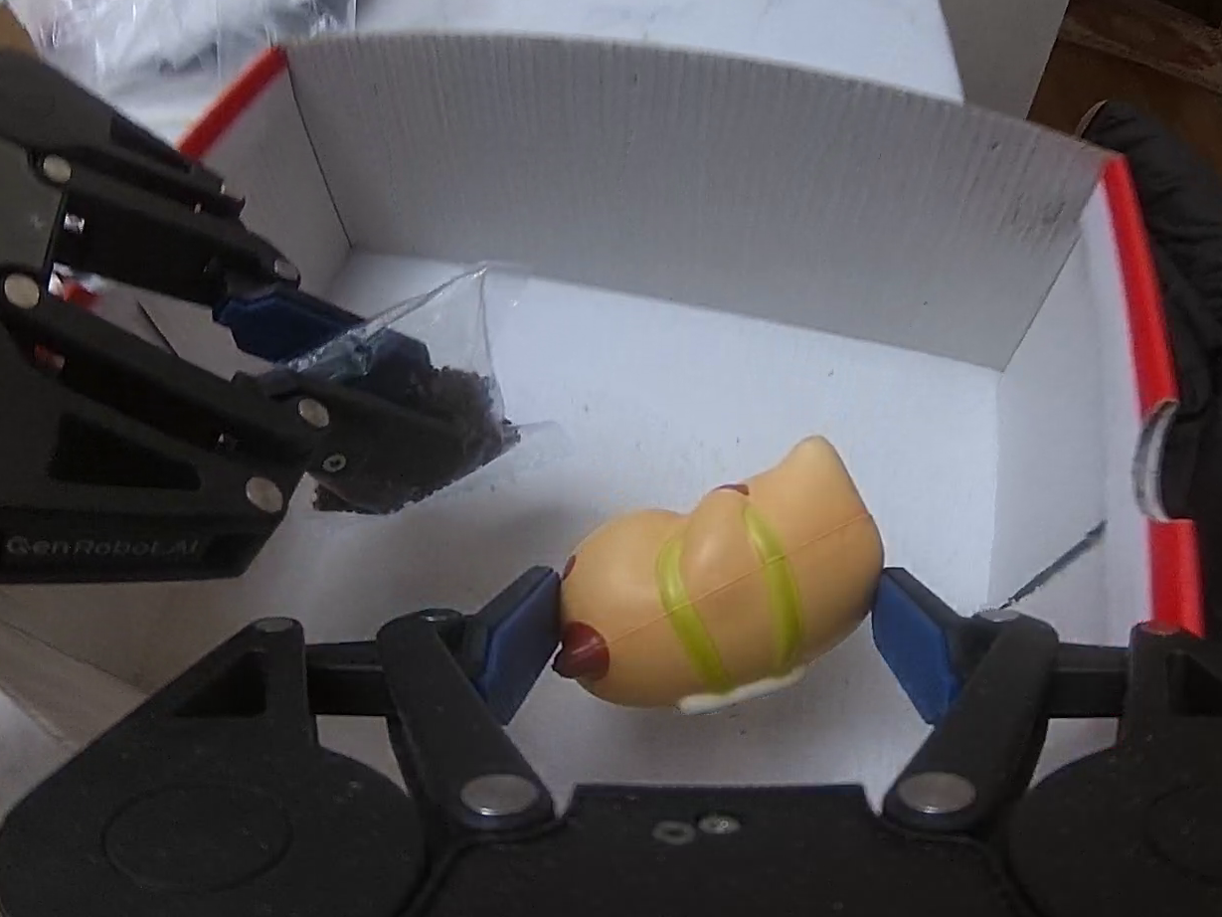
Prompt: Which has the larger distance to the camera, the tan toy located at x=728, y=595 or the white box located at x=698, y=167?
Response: the white box

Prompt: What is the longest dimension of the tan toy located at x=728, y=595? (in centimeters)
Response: 6.5 centimeters

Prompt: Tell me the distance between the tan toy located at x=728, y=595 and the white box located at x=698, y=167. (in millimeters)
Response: 146 millimeters

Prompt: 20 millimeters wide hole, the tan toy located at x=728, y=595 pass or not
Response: no

